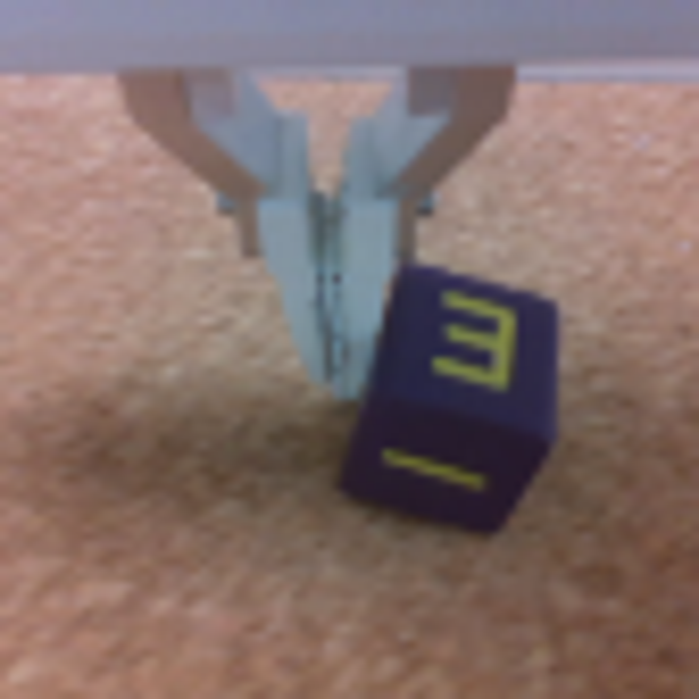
<question>which is nearer, the spot at pixel column 661, row 470 or the spot at pixel column 478, row 678</question>
<answer>spot at pixel column 478, row 678</answer>
<question>Estimate how far from the lens the purple block at column 453, row 403 is. Measure in metres. Just the number.</question>
<answer>0.152</answer>
<question>Tell me the distance from the viewpoint to the spot at pixel column 619, row 70. Measure in metres. Just the number.</question>
<answer>0.305</answer>
<question>How far from the camera would you say the spot at pixel column 661, row 628 is? Measure in metres. Just the number.</question>
<answer>0.165</answer>
<question>Could you tell me how far apart the purple block at column 453, row 403 and the spot at pixel column 619, row 70 really are? Measure in metres. Just the number.</question>
<answer>0.200</answer>
